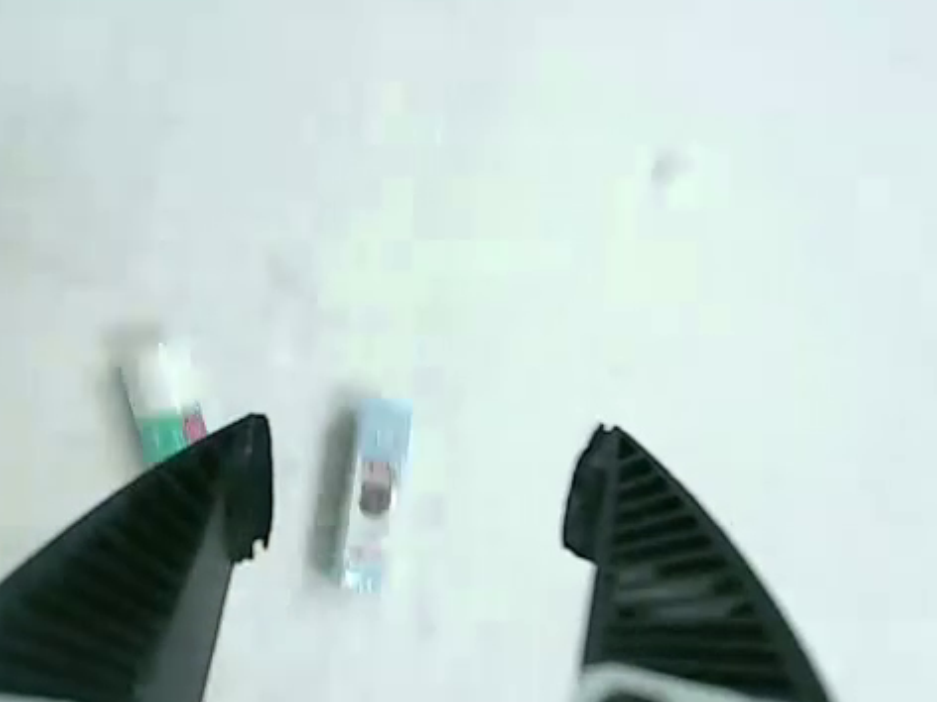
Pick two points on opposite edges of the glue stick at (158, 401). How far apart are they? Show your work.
Physical span ≈ 2.4 cm
Opposite edges: (131, 408), (195, 392)
Span in the image = √((195 − 131)² + (408 − 392)²) = 66 px
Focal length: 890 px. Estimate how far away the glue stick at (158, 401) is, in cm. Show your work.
Distance = focal length × physical span / span in the image = 890 × 2.4 / 66 = 32.4 cm
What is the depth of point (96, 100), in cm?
35.7
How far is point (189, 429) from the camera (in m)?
0.334
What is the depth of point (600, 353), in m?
0.396
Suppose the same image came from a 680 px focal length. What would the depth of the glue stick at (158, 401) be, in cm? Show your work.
Distance = focal length × physical span / span in the image = 680 × 2.4 / 66 = 24.7 cm
